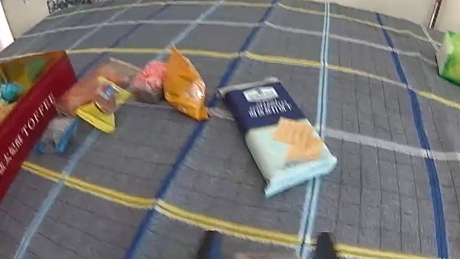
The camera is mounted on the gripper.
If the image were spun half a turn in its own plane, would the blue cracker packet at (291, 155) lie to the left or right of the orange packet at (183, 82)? Left
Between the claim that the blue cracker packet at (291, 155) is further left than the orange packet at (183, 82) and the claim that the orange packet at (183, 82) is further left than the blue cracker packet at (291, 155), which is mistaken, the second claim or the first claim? The first claim
